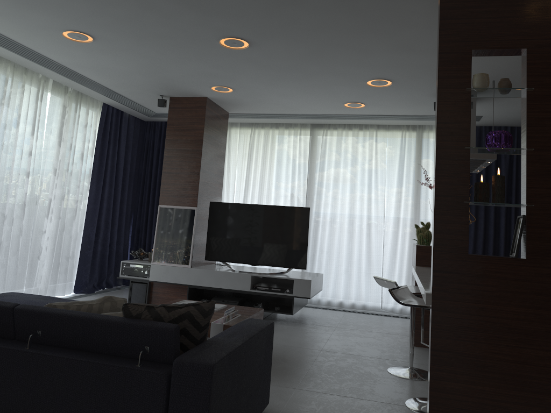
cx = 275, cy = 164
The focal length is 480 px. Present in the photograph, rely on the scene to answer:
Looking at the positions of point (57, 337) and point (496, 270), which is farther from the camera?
point (496, 270)

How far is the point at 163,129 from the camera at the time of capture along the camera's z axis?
743cm

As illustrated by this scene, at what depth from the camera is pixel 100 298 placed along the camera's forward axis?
2.38 metres

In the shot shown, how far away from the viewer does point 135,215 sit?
24.2 feet

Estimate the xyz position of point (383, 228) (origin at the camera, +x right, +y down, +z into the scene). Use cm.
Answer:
(147, 88, 649)

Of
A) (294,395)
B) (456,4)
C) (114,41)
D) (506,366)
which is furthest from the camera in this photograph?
(114,41)

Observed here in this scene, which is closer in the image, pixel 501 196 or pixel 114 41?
pixel 501 196

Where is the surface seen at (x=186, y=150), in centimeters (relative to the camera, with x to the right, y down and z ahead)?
(-107, -17, 575)

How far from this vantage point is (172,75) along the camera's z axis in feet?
16.4

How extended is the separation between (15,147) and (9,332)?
333 cm

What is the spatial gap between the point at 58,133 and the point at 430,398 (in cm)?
493

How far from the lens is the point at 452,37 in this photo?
2.67 metres

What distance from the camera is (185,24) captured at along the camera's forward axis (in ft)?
12.1

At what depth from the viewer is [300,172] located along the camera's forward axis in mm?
6911

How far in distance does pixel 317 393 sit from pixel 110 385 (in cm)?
157

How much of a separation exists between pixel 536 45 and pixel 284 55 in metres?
2.14

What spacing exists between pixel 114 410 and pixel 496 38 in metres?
2.61

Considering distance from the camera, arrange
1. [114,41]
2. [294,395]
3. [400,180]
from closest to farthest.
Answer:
1. [294,395]
2. [114,41]
3. [400,180]

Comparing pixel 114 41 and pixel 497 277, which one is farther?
pixel 114 41

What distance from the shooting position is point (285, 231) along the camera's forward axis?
17.9ft

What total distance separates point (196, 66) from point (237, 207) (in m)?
1.80

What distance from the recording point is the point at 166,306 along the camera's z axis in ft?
7.08

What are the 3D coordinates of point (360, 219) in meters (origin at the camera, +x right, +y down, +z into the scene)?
(1.17, 0.77, 6.58)
